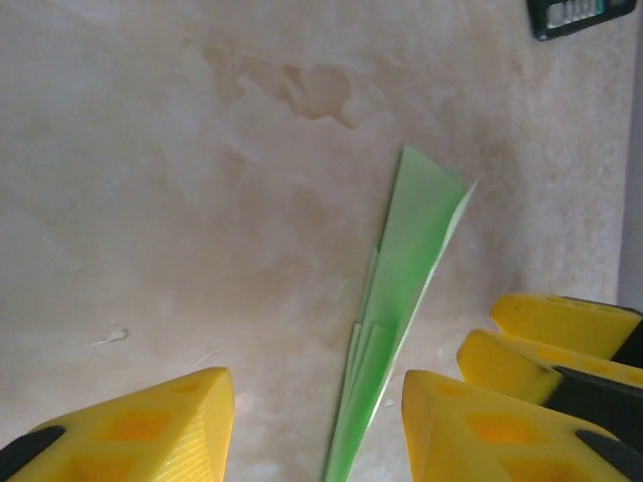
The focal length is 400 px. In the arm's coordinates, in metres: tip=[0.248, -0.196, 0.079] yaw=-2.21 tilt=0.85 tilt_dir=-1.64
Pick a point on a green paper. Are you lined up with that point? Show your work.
Green paper: pixel (429, 200)
Where the gripper would land if lowered straight down: (191, 334)
Offset right in the image ~ 0.149 m
Offset up in the image ~ 0.056 m
Image right, in the arm's axes = (cos(yaw), sin(yaw)) = (cos(-2.21), sin(-2.21)) = (-0.597, -0.803)
Image up, in the arm's axes = (-sin(yaw), cos(yaw)) = (0.803, -0.597)
Move = offset right * image right + offset up * image up = 0.149 * (-0.597, -0.803) + 0.056 * (0.803, -0.597) = (-0.044, -0.153) m
Goal = tip + move = (0.248, -0.196) + (-0.044, -0.153) = (0.204, -0.349) m
Distance to move = sqrt((-0.044)**2 + (-0.153)**2) = 0.159 m
Lined up (within 0.02 m)? 0.159 >= 0.02, so no
